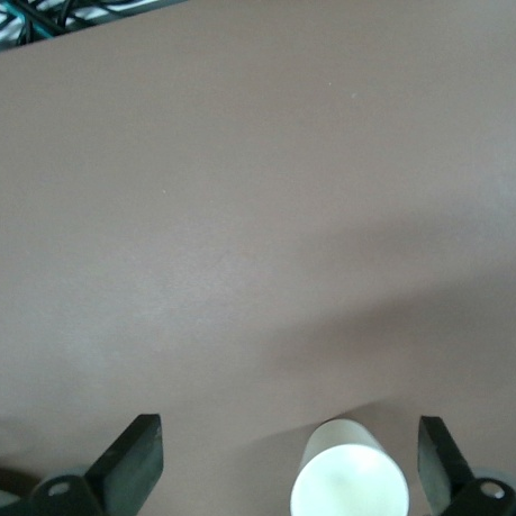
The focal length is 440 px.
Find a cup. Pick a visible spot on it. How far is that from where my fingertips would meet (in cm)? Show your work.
Where the fingertips would meet: at (289, 439), depth ≈ 16.4 cm
Cup: at (350, 494), depth ≈ 31.0 cm
Forward = object depth − fingertip depth = 31.0 − 16.4 = 14.6 cm
Right of the fingertips ≈ 3.4 cm
Down from the fingertips ≈ 9.4 cm
Straight-line distance = √(forward² + right² + down²) = √(14.6² + 3.4² + 9.4²) = 17.7 cm
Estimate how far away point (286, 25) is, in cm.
35.8
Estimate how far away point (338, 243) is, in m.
0.361
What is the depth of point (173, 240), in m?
0.356
